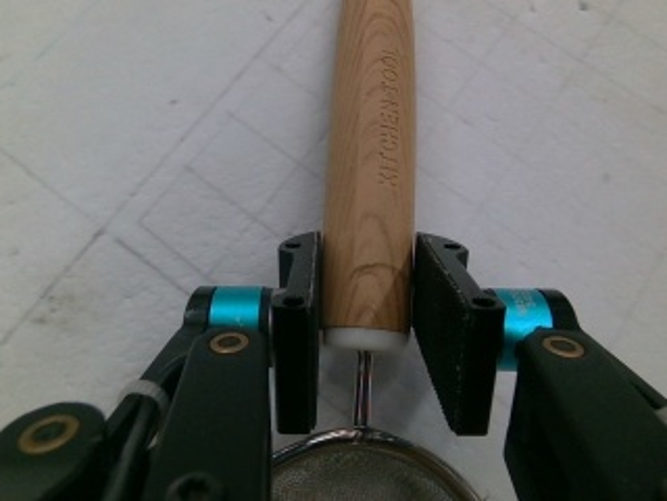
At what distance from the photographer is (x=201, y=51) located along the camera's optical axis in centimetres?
13.4

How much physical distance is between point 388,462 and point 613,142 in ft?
0.365

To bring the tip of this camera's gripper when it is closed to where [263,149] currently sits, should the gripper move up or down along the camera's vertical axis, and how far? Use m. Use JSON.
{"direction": "up", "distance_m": 0.036}

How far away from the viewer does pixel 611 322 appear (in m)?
0.122

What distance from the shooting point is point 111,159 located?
4.91 inches

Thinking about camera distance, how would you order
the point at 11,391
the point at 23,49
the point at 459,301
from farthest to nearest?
the point at 23,49, the point at 11,391, the point at 459,301

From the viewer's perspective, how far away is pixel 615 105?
0.137 metres

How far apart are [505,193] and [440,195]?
1.9cm

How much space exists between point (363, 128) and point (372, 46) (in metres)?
0.023

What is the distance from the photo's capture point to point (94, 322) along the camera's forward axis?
0.115m

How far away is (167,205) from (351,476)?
82 millimetres

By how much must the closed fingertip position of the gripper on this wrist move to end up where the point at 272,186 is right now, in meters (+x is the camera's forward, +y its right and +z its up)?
(0.012, -0.025, 0.025)

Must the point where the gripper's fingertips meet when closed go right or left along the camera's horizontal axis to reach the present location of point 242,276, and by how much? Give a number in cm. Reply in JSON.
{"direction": "left", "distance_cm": 3.2}

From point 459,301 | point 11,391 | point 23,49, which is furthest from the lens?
point 23,49

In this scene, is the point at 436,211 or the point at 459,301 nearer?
the point at 459,301

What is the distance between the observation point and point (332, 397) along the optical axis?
0.099m

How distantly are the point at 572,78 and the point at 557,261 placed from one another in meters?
0.058

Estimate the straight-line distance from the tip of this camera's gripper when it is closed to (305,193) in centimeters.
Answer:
3.0

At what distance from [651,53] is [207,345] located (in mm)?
159

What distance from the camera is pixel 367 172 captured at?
0.092m

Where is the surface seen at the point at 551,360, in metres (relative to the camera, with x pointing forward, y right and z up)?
(0.064, 0.031, -0.015)

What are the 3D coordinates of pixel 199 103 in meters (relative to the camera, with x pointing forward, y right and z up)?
(0.130, -0.039, 0.043)

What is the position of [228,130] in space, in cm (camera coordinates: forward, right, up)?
(12.9, -3.0, 3.4)

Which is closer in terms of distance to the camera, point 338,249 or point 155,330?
point 338,249

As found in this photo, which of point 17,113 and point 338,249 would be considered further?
point 17,113

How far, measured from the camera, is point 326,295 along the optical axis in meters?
0.088

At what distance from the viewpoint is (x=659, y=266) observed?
12.6 centimetres
